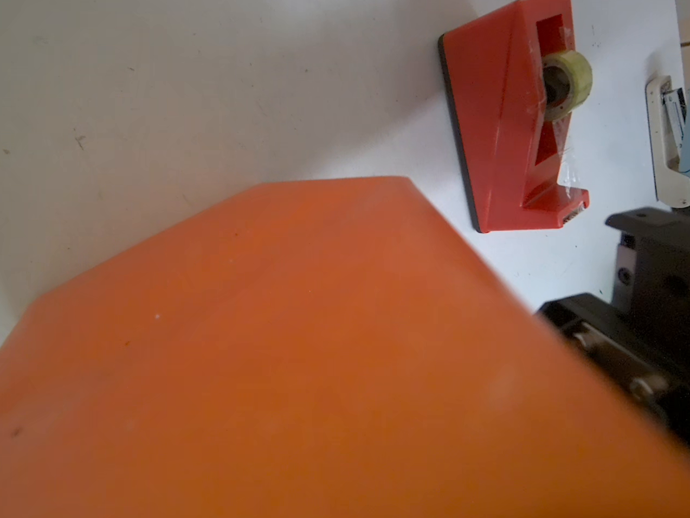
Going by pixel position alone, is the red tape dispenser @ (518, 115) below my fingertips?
No.
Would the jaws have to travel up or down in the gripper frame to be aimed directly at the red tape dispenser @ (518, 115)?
In gripper coordinates, the vertical direction toward the red tape dispenser @ (518, 115) is up.
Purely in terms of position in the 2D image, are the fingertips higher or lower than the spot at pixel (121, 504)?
The fingertips are higher in the 2D image.
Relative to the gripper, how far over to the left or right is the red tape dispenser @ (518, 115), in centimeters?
Roughly 14 centimeters right for the red tape dispenser @ (518, 115).
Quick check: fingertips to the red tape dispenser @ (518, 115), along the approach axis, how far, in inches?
Roughly 7 inches.
